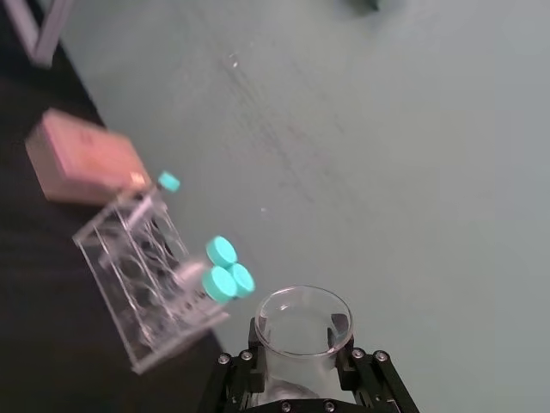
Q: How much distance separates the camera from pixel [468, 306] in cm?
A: 59.3 cm.
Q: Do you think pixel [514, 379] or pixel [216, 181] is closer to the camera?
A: Pixel [514, 379].
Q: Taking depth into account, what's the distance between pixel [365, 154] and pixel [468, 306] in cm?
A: 33.0 cm.
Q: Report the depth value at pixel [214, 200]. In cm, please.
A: 85.0 cm.
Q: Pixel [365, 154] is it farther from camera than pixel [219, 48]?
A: No.
